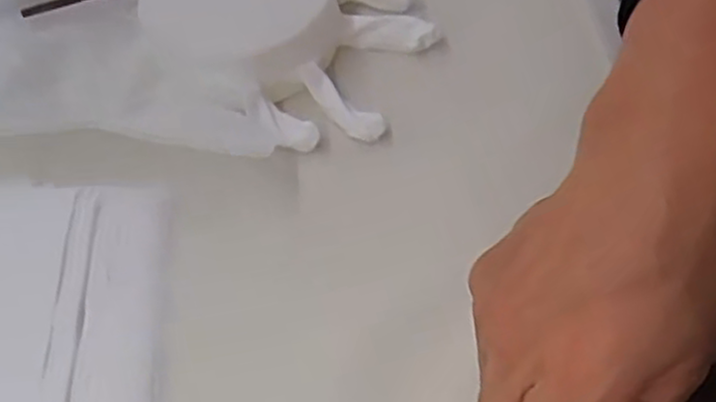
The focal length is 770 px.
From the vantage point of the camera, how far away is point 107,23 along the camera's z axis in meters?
0.400

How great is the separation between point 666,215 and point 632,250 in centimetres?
1.4

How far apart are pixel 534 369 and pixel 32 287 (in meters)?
0.249

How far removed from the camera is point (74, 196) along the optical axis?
34.2 centimetres

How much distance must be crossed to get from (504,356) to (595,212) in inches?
2.01

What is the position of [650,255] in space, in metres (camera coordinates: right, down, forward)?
(0.082, 0.015, 0.212)

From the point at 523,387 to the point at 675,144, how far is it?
84mm

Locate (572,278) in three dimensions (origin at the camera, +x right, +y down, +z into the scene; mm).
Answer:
(62, 22, 218)

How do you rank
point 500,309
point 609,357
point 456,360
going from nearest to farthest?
point 609,357 → point 500,309 → point 456,360

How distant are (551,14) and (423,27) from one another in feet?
0.224

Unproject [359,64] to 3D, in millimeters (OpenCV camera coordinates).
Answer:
(1, -68, 381)

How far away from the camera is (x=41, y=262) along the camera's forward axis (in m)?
0.357

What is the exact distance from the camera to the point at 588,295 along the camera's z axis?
0.211 meters

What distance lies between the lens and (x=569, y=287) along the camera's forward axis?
218 millimetres

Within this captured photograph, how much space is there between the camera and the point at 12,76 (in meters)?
0.373

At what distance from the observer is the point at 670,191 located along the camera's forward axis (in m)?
0.218

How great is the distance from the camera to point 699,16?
9.89 inches

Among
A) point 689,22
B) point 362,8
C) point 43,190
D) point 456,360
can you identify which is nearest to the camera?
point 689,22

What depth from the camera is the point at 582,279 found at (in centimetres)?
21.6

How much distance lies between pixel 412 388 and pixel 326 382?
3.2 centimetres

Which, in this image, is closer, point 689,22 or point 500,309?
point 500,309

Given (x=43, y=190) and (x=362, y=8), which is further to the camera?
(x=362, y=8)

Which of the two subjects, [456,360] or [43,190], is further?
[43,190]
